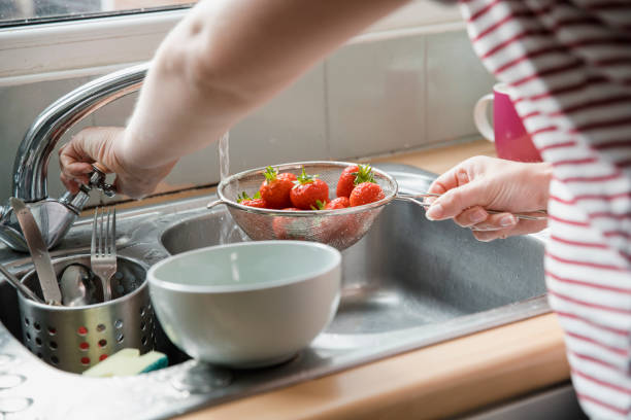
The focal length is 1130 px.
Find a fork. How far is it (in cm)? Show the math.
Position in the image: (104, 248)
Endpoints: (102, 208), (104, 301)
Size in the image = sqrt((104 - 102)^2 + (301 - 208)^2) = 93 px
True size: about 9.1 cm
Distance = focal length * true size / size in the image = 1130 * 9.1 / 93 = 110.6 cm
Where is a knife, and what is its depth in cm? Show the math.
Position in the image: (37, 252)
Endpoints: (13, 197), (57, 304)
Size in the image = sqrt((57 - 13)^2 + (304 - 197)^2) = 116 px
True size: about 11.0 cm
Distance = focal length * true size / size in the image = 1130 * 11.0 / 116 = 107.2 cm
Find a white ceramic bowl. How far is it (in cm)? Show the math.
Position in the image: (246, 299)
Endpoints: (156, 311), (339, 288)
Size in the image = sqrt((339 - 156)^2 + (311 - 288)^2) = 184 px
True size: about 14.3 cm
Distance = focal length * true size / size in the image = 1130 * 14.3 / 184 = 87.8 cm
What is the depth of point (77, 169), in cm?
114.9
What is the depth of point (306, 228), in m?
1.144
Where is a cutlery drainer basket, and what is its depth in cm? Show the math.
Position in the image: (90, 320)
Endpoints: (23, 337), (150, 304)
Size in the image = sqrt((150 - 23)^2 + (337 - 304)^2) = 131 px
True size: about 11.7 cm
Distance = focal length * true size / size in the image = 1130 * 11.7 / 131 = 100.9 cm
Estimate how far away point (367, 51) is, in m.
1.454
